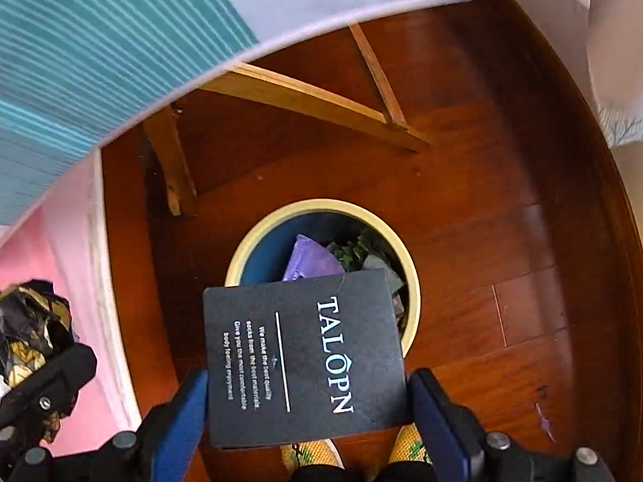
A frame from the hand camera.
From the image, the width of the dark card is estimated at 6.9 centimetres.
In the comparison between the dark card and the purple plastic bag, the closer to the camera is the dark card.
